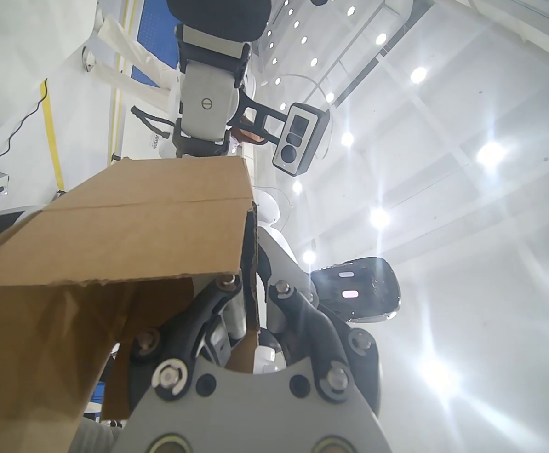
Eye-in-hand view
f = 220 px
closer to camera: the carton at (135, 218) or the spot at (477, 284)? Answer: The carton at (135, 218) is in front.
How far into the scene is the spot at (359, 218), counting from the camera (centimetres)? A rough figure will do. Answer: Close to 450 cm.
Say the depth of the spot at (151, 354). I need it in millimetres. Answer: Its depth is about 63 mm.
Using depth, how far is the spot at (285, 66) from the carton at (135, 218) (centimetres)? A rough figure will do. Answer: 716 cm
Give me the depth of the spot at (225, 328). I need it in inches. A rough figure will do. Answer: Around 3 in.
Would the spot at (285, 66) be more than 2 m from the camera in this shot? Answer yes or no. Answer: yes
